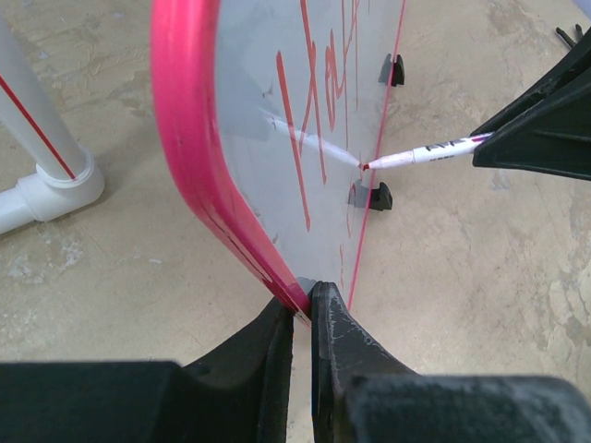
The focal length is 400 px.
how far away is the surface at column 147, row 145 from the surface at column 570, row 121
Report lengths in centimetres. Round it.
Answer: The distance from the surface at column 570, row 121 to the surface at column 147, row 145 is 31 centimetres.
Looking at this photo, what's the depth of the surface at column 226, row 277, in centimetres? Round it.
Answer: The surface at column 226, row 277 lies at roughly 32 centimetres from the camera.
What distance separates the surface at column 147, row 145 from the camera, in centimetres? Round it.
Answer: Looking through the camera, the surface at column 147, row 145 is about 34 centimetres away.
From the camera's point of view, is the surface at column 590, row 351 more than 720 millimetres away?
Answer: no
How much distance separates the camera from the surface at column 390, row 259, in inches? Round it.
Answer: The surface at column 390, row 259 is at a depth of 14 inches.
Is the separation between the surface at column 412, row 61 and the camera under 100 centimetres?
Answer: yes
